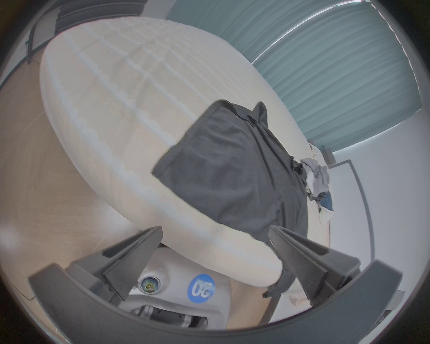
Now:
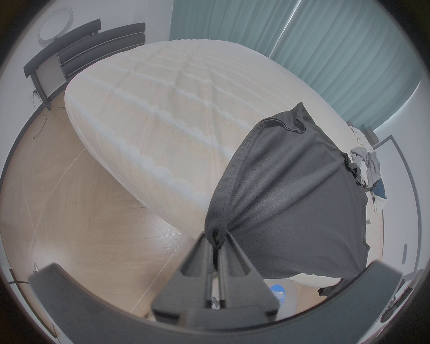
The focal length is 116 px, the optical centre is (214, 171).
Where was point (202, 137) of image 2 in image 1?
[125, 99]
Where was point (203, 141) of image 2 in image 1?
[124, 102]
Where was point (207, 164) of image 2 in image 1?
[117, 121]
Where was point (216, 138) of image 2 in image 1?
[136, 102]
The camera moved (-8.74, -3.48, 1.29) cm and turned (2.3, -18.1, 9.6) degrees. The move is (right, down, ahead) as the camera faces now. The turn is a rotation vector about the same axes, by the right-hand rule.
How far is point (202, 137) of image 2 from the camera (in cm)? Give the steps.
Match in image 1: (125, 99)
Lens distortion: too large to triangulate
Depth by eye ~ 16.2 cm
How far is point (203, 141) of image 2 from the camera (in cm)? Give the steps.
Match in image 1: (124, 102)
Lens distortion: too large to triangulate
Depth by eye ~ 15.9 cm
